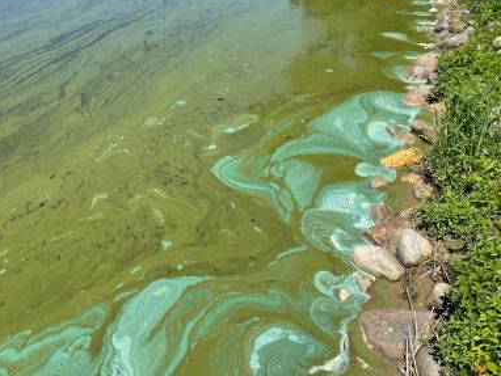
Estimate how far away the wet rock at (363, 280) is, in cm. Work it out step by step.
Endpoints: (354, 275), (371, 286)
True span ≈ 22.1 cm
Apparent span = √((371 − 354)² + (286 − 275)²) = 20 px
Focal length ≈ 460 px
Distance from the camera = focal length × true span ÷ apparent span = 460 × 22.1 ÷ 20 = 508.3 cm
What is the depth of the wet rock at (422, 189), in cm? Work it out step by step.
Endpoints: (412, 189), (432, 189)
True span ≈ 26.0 cm
Apparent span = 432 − 412 = 20 px
Distance from the camera = focal length × true span ÷ apparent span = 460 × 26.0 ÷ 20 = 598.0 cm
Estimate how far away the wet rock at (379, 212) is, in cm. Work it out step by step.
Endpoints: (378, 203), (378, 223)
True span ≈ 25.6 cm
Apparent span = 223 − 203 = 20 px
Distance from the camera = focal length × true span ÷ apparent span = 460 × 25.6 ÷ 20 = 588.8 cm
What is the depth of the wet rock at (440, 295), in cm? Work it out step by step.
Endpoints: (444, 282), (432, 309)
True span ≈ 28.0 cm
Apparent span = √((444 − 432)² + (309 − 282)²) = 30 px
Distance from the camera = focal length × true span ÷ apparent span = 460 × 28.0 ÷ 30 = 429.3 cm
